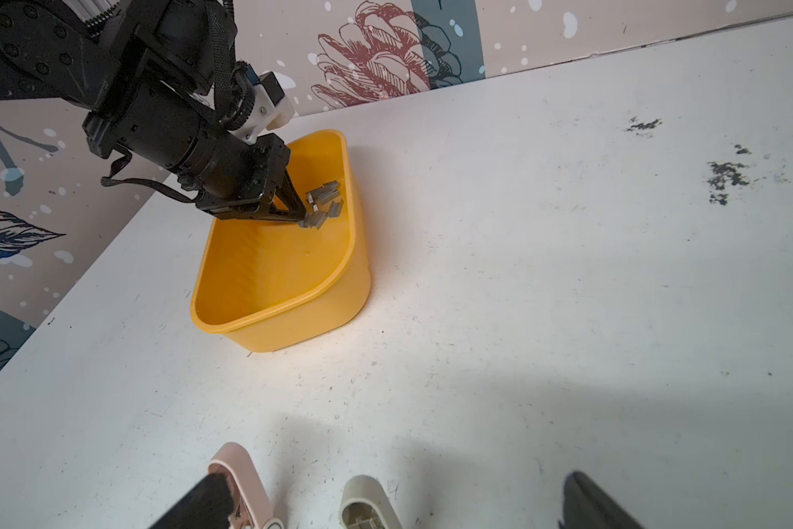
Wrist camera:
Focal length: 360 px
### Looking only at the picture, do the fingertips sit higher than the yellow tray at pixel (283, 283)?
No.

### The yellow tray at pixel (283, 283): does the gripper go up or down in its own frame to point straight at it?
Move down.

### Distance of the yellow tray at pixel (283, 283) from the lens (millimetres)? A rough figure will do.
398 mm or so.

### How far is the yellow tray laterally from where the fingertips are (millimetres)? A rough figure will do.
About 118 mm to the left.

